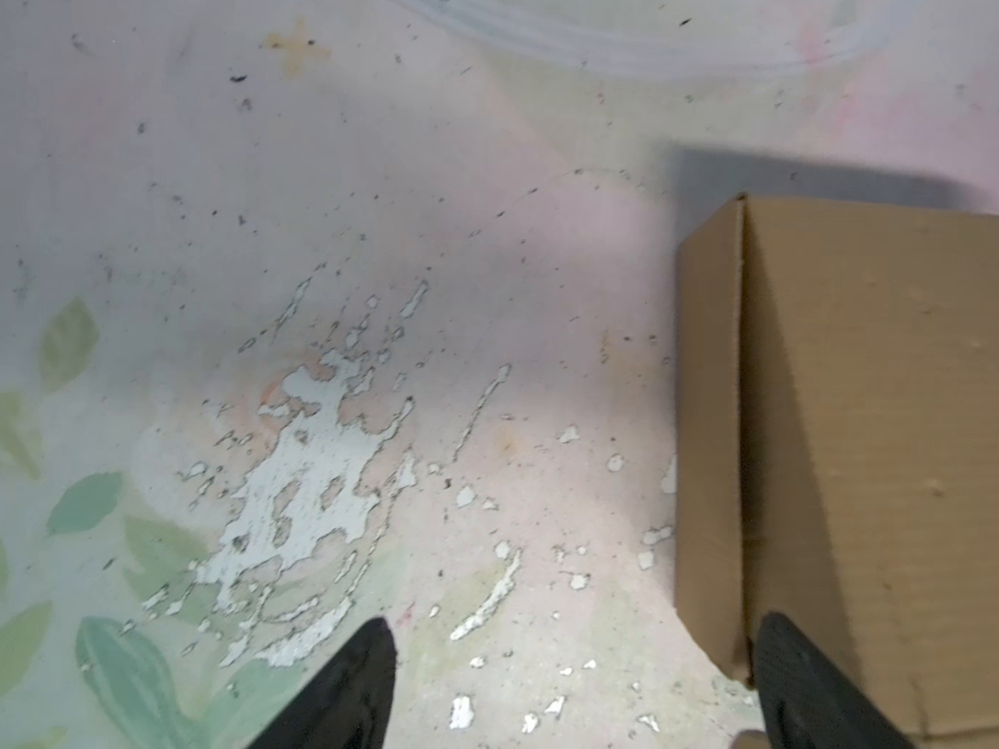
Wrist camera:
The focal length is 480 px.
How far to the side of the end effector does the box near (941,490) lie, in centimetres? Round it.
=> 11 to the right
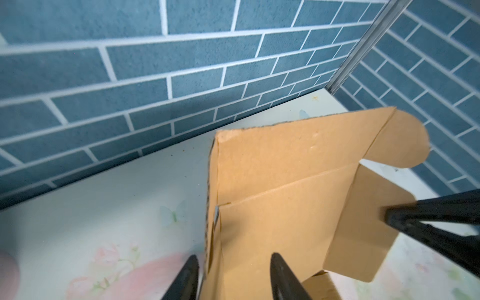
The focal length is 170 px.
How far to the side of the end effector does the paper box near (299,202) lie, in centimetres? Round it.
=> 6 to the right
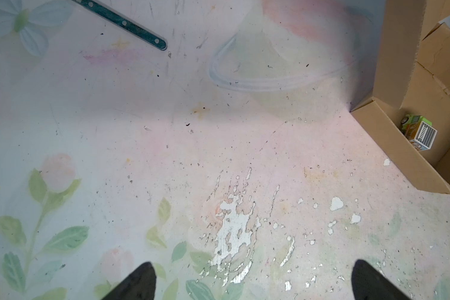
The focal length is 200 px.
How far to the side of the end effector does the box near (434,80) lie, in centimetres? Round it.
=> 30 to the right
